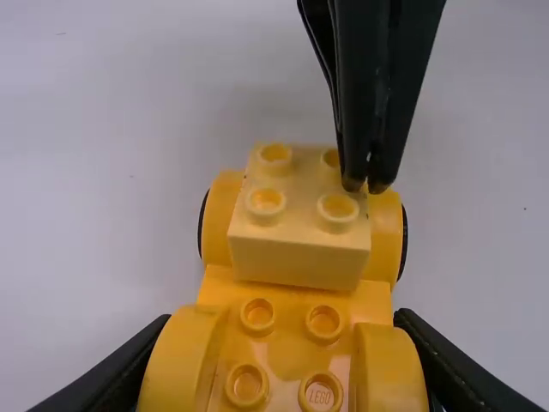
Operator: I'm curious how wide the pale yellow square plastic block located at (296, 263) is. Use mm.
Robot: That'd be about 33 mm.
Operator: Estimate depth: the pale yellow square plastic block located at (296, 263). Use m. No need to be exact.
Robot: Roughly 0.08 m.
